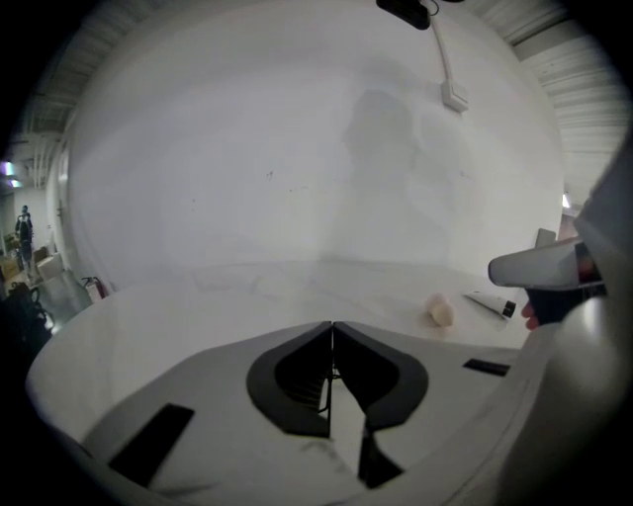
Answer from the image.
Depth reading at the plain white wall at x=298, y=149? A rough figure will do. Roughly 316mm
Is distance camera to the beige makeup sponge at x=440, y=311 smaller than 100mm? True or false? False
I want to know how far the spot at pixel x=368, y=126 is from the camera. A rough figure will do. Roughly 306mm
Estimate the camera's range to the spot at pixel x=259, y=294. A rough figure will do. Roughly 229mm
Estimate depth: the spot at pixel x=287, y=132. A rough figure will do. Roughly 300mm
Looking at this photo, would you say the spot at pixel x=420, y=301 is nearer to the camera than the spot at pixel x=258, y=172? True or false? True
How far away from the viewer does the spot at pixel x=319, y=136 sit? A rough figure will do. Roughly 310mm
